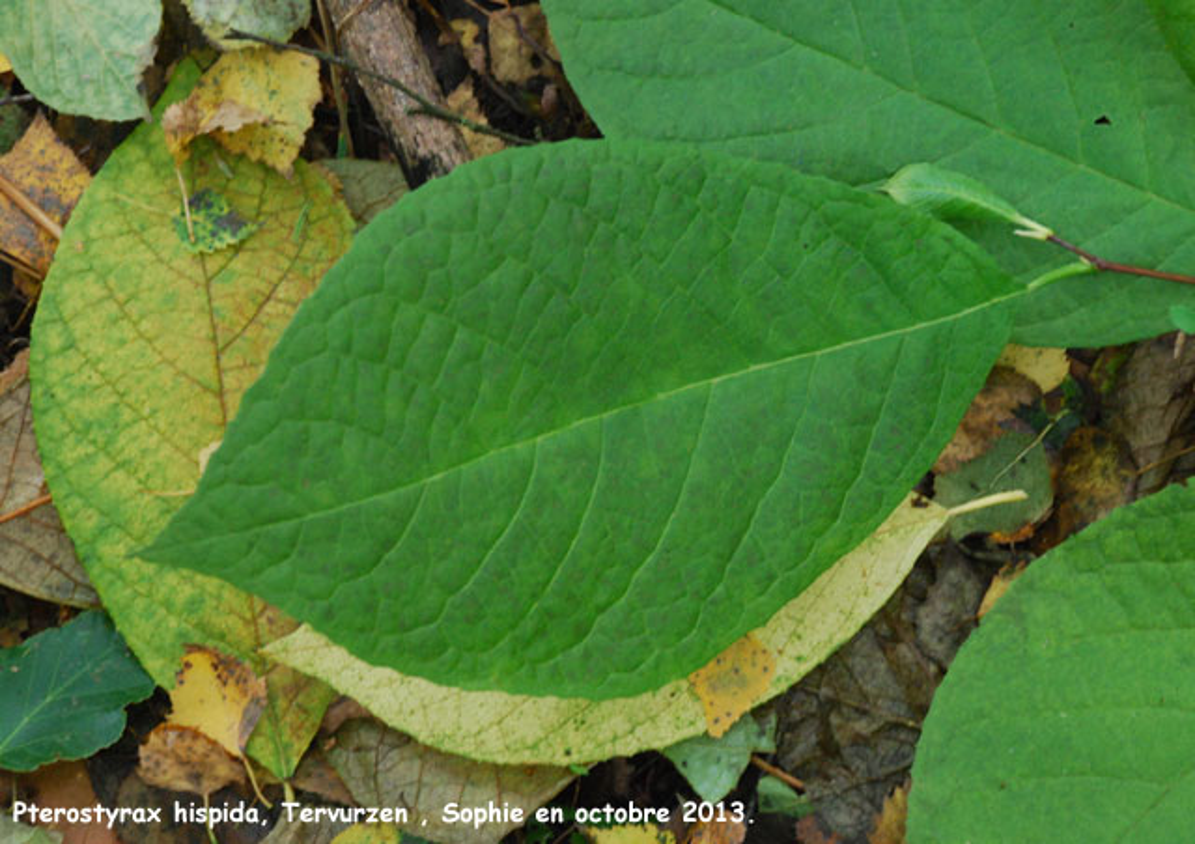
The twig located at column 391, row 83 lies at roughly 301 millimeters from the camera.
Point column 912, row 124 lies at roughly 281 millimeters from the camera.
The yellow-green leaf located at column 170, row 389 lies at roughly 293 millimeters from the camera.
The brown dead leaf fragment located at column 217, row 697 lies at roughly 297 millimeters from the camera.
